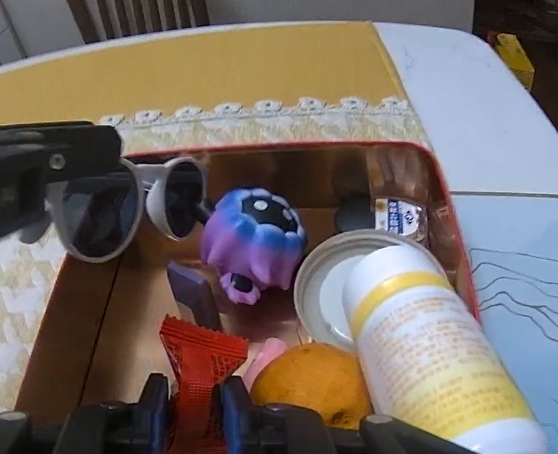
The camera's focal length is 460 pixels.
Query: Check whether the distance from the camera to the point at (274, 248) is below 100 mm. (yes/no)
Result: no
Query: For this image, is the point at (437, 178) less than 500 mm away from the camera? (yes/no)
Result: yes
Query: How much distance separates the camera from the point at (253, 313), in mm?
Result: 240
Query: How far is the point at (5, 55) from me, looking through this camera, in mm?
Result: 1067
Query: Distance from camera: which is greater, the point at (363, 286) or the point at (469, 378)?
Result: point at (363, 286)
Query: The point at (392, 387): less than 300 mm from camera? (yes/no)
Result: yes
